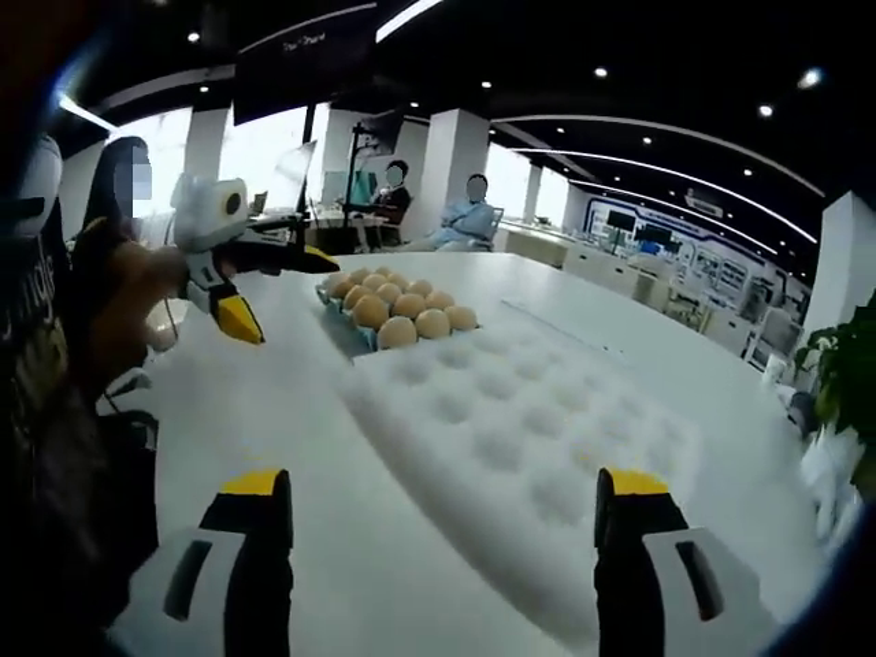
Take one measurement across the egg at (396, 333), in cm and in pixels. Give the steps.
Real size ~ 3.9 cm
Edges: (378, 333), (416, 333)
Apparent size = 416 - 378 = 38 px
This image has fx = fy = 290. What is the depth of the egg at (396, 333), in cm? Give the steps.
Depth = focal length * real size / apparent size = 290 * 3.9 / 38 = 29.8 cm
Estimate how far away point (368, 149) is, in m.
1.676
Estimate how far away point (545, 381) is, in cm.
26.5
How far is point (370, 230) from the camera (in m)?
2.275
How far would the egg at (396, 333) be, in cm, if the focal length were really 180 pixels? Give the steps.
Depth = focal length * real size / apparent size = 180 * 3.9 / 38 = 18.5 cm
